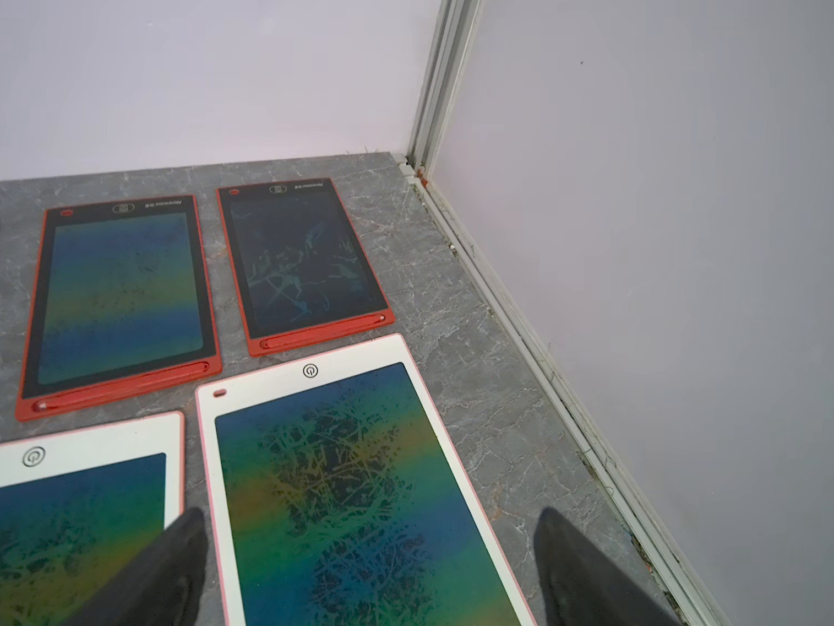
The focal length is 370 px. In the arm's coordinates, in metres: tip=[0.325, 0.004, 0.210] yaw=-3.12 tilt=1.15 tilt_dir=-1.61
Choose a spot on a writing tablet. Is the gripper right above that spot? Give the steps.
Writing tablet: pixel (306, 283)
Going straight down, the gripper lands at: (332, 600)
Offset right in the image ≈ -0.044 m
Offset up in the image ≈ 0.258 m
Image right, in the arm's axes = (cos(yaw), sin(yaw)) = (cos(-3.12), sin(-3.12)) = (-1.000, -0.022)
Image up, in the arm's axes = (-sin(yaw), cos(yaw)) = (0.022, -1.000)
Move = offset right × image right + offset up × image up = -0.044 × (-1.000, -0.022) + 0.258 × (0.022, -1.000) = (0.050, -0.257) m
Target = tip + move = (0.325, 0.004) + (0.050, -0.257) = (0.375, -0.253) m
Distance to move = √(0.050² + (-0.257)²) = 0.262 m
Lined up (within 0.02 m)? 0.262 ≥ 0.02, so no
